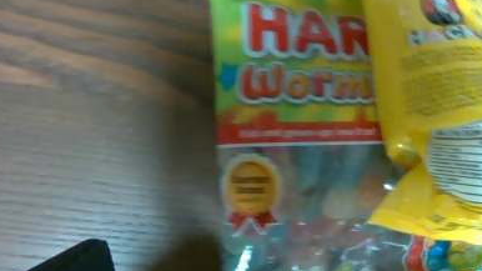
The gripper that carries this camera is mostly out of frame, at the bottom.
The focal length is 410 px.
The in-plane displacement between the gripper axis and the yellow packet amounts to 6.7 centimetres to the right and 1.5 centimetres up.
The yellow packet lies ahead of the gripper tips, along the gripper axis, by 6.3 centimetres.
